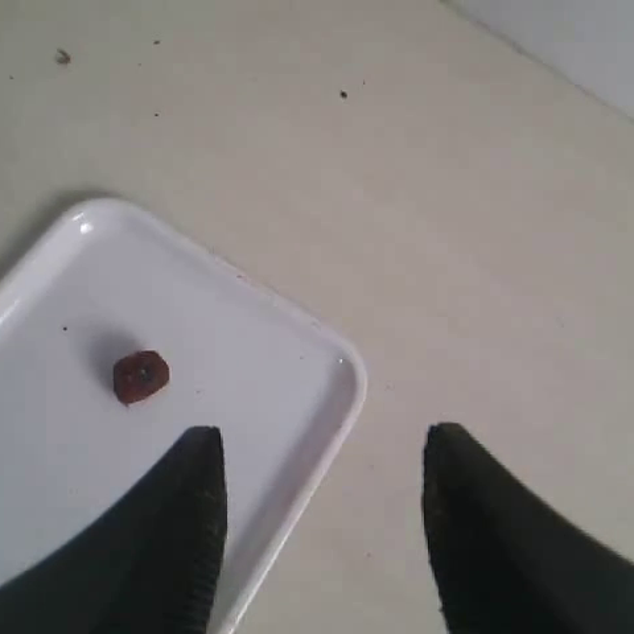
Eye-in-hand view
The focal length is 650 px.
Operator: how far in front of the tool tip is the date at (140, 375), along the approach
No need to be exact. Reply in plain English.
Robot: The axial distance from the jaws to the date at (140, 375) is 188 mm.
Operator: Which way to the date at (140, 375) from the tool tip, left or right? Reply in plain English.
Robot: To reach the date at (140, 375), the hand has to go left.
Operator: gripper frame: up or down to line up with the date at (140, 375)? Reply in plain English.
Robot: To aim directly at the date at (140, 375), the end effector must shift, in its own frame, down.
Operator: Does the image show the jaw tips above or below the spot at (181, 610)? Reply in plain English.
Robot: In the image, the jaw tips are above the spot at (181, 610).
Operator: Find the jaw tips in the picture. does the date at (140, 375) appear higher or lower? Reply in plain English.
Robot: The date at (140, 375) is higher in the picture.
